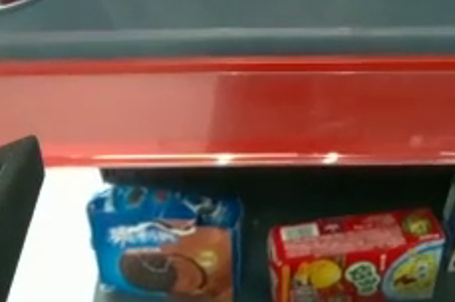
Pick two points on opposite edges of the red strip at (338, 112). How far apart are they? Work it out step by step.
Real size ≈ 3.9 cm
Endpoints: (338, 58), (339, 163)
Size in pixels = √((339 - 338)² + (163 - 58)²) = 105 px
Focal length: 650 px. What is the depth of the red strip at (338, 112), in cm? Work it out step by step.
Distance = focal length · real size / size in pixels = 650 · 3.9 / 105 = 24.1 cm
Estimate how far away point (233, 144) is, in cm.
24.0
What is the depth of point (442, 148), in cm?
24.1
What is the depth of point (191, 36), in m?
0.229
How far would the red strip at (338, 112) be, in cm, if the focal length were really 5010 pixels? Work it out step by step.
Distance = focal length · real size / size in pixels = 5010 · 3.9 / 105 = 186.1 cm
